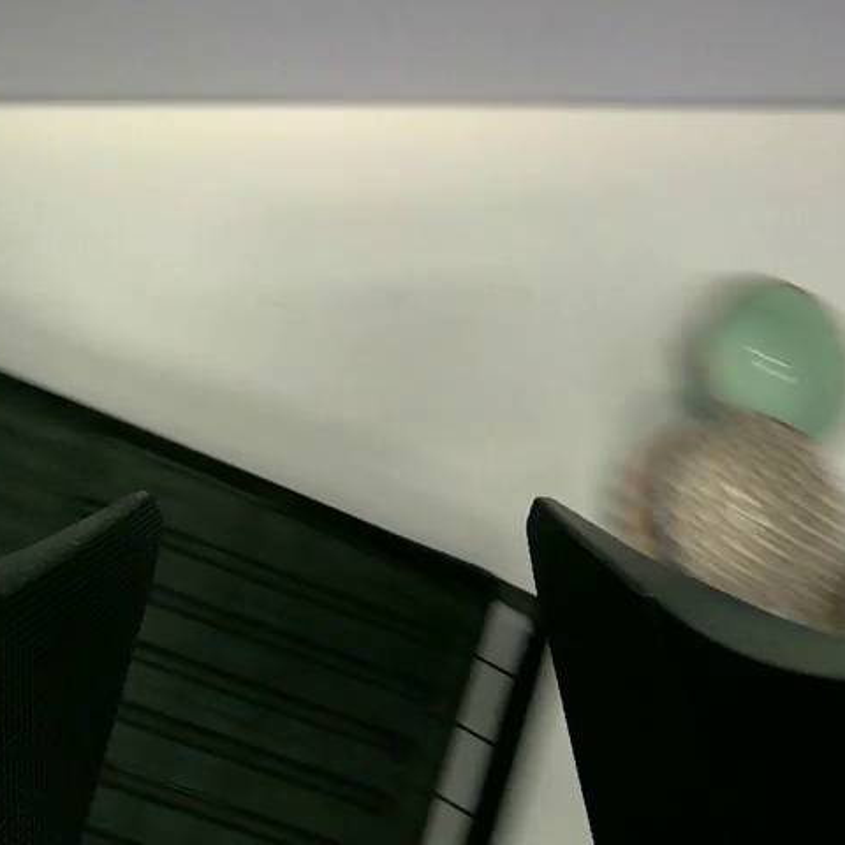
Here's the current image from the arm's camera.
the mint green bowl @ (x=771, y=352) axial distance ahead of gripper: 26.3 centimeters.
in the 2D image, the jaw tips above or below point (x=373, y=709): Above.
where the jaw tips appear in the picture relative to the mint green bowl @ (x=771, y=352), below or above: Below.
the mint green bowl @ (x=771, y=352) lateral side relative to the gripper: Right.
